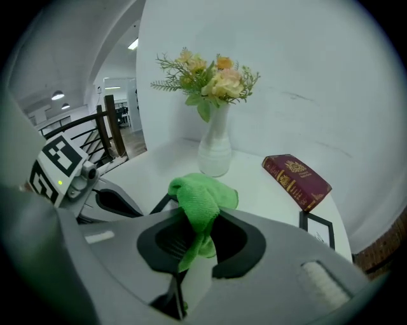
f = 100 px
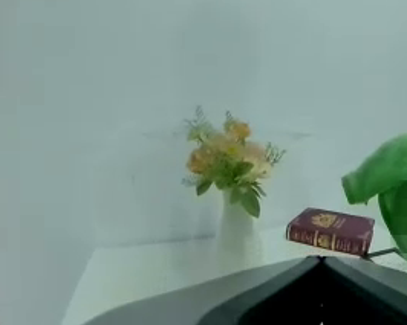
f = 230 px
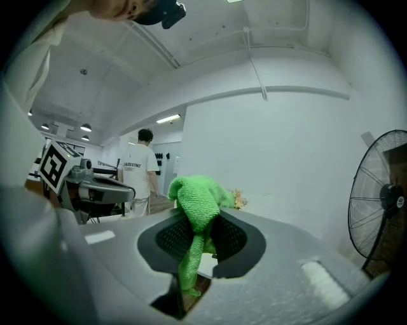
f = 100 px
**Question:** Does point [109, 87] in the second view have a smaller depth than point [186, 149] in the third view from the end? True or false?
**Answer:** false

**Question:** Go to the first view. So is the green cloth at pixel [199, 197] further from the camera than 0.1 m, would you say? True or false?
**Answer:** false

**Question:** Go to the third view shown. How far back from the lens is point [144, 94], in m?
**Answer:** 2.262

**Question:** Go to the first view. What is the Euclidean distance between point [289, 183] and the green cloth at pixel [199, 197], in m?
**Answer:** 0.285

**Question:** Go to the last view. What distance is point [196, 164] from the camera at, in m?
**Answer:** 1.092

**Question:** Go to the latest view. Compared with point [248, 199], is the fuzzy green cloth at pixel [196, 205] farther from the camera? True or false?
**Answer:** false

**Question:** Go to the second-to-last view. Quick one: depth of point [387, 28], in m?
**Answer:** 0.642

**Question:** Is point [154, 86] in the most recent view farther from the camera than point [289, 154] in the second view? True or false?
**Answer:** true

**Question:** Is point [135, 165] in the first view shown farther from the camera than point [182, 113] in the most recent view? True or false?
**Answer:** false

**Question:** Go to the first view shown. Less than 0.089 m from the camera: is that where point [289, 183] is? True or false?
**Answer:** false

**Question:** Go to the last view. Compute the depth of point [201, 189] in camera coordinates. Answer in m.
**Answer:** 0.087

